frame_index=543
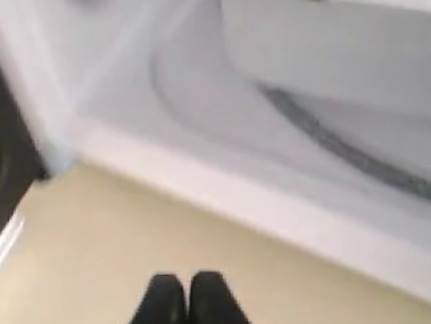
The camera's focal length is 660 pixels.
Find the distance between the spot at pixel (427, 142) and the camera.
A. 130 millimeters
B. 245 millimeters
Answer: B
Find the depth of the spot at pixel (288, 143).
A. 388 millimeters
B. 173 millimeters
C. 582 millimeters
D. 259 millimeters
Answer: D
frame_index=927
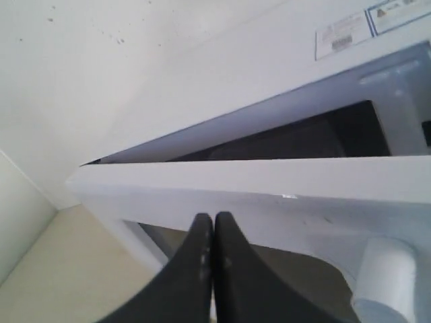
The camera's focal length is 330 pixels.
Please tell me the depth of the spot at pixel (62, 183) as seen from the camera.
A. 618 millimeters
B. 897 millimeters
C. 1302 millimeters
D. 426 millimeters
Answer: B
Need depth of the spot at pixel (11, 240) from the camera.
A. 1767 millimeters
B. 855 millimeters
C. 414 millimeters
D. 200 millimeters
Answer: B
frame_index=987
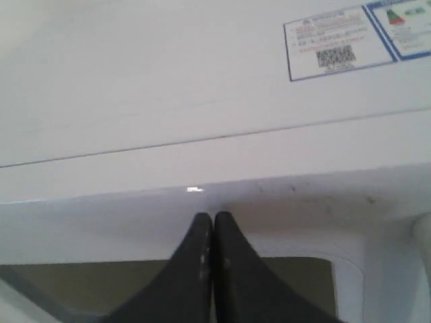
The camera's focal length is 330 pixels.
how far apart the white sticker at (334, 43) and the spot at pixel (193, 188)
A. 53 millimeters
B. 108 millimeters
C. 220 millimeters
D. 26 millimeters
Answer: B
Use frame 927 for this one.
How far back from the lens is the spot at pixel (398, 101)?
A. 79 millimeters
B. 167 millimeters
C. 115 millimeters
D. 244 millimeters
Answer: D
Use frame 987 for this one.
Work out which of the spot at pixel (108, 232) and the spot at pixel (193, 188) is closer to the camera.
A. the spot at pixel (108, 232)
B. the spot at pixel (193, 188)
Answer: B
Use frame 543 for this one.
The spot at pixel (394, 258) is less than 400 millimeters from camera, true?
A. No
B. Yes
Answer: B
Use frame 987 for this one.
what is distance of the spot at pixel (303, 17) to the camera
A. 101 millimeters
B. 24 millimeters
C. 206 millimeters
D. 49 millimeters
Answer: C
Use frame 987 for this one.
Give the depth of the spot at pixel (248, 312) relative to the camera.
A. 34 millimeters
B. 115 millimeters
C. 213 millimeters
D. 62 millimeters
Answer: D
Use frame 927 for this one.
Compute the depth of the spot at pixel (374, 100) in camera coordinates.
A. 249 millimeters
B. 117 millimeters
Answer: A
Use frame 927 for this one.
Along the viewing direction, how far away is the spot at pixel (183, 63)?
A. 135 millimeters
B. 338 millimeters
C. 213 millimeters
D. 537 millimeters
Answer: D
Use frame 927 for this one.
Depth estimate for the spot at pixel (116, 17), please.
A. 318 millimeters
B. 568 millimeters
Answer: B
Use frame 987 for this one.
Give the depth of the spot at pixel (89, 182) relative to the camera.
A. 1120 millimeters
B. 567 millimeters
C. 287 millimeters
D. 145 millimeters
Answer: D
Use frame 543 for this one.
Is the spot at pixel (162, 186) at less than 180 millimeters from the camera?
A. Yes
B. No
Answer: B
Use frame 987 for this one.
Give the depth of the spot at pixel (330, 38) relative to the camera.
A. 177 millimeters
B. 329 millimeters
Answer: A
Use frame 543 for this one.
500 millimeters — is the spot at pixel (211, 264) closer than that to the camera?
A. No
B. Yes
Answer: B
